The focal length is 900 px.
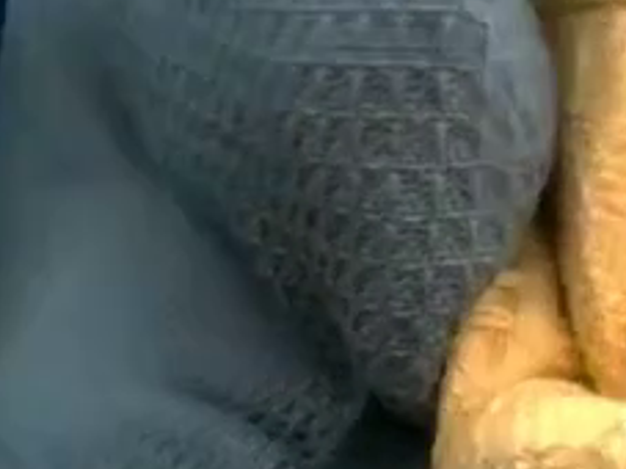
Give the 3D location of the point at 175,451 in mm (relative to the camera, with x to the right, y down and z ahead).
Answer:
(-15, 24, 100)

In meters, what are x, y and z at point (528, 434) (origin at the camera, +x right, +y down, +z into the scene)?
(0.017, 0.016, 0.070)

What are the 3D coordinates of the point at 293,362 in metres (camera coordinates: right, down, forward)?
(-0.002, 0.014, 0.096)

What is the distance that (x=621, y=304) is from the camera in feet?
0.255

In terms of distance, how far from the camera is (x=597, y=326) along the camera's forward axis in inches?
3.06

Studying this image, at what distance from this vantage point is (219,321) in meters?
0.101

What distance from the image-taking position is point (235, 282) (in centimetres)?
10.0

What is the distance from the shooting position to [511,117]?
8.0 centimetres

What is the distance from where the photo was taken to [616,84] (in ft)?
0.268

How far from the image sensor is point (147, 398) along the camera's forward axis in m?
0.103

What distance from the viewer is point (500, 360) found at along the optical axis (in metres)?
0.079

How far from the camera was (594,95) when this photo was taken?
0.083 metres
